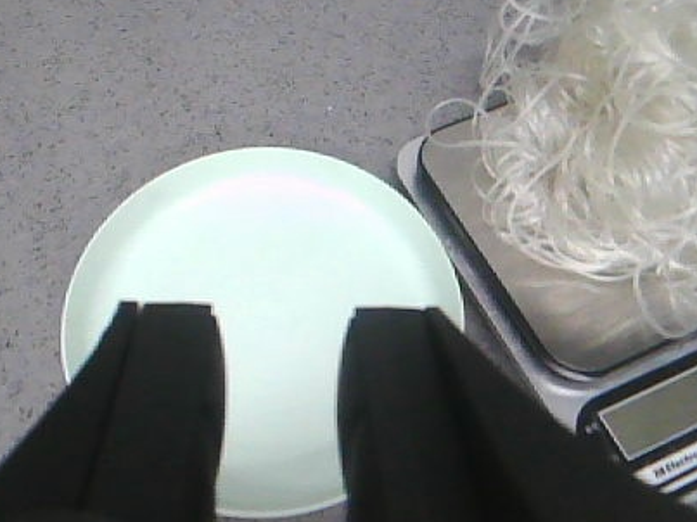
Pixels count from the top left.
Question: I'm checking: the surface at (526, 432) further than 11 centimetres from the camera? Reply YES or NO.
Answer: NO

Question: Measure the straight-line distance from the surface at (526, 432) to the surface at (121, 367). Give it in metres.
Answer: Approximately 0.044 metres

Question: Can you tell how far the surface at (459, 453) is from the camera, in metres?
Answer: Approximately 0.091 metres

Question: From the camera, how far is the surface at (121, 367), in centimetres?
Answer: Approximately 9.7 centimetres

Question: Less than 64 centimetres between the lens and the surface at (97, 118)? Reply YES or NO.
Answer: YES

